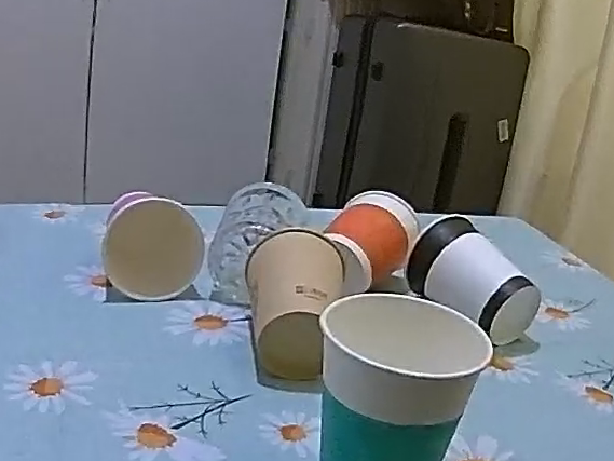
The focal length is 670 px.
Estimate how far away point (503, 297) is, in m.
0.460
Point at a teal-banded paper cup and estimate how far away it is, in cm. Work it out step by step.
Location: (368, 441)
Edge pixels: (322, 408), (464, 408)
Span in the image = 464 - 322 = 142 px
Real span: about 6.1 cm
Distance from the camera = focal length * real span / span in the image = 670 * 6.1 / 142 = 28.8 cm
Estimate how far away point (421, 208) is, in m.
1.452
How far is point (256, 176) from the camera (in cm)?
185.1
